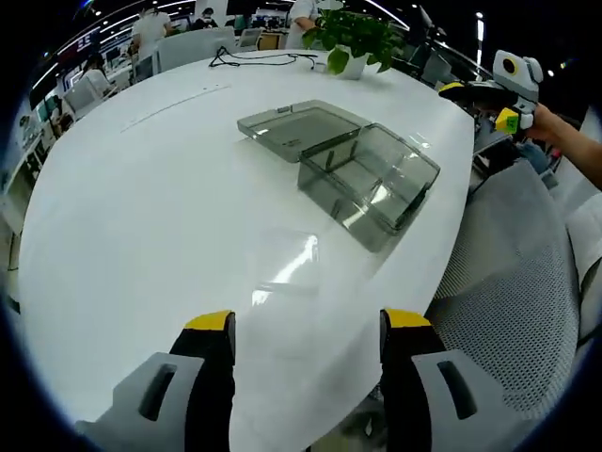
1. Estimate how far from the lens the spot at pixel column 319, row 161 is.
21.0cm
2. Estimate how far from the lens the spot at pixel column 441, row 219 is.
22.9cm
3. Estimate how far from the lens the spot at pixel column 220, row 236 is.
17.0cm
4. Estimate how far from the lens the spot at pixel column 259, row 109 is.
31.2cm
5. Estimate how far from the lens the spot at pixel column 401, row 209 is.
22.1cm
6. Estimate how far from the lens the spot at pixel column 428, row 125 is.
44.1cm
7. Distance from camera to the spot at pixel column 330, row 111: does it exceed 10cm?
yes
